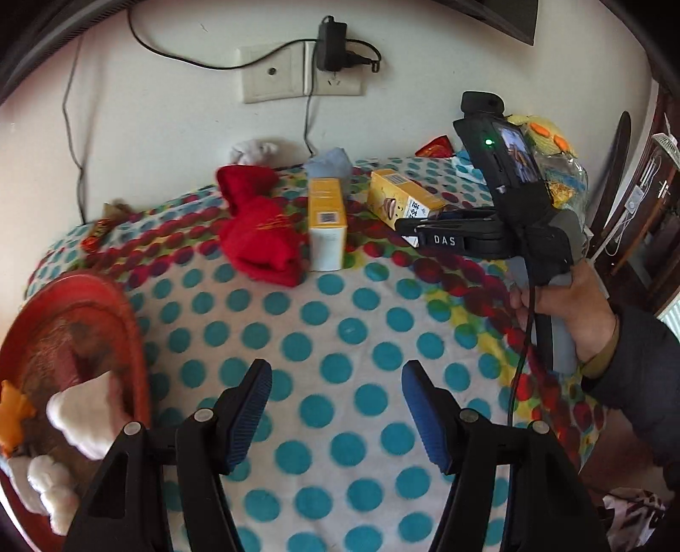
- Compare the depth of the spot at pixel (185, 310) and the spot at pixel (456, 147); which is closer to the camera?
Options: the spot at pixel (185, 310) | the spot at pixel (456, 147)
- the spot at pixel (185, 310)
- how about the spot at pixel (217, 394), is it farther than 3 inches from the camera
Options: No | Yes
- Yes
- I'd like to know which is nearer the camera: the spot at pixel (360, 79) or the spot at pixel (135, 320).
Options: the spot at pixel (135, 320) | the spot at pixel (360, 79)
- the spot at pixel (135, 320)
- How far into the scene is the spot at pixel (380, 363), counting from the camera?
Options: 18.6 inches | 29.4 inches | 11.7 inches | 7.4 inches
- 7.4 inches
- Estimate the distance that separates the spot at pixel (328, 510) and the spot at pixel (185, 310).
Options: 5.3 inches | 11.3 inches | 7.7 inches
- 7.7 inches
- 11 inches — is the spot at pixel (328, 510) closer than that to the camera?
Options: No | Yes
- Yes
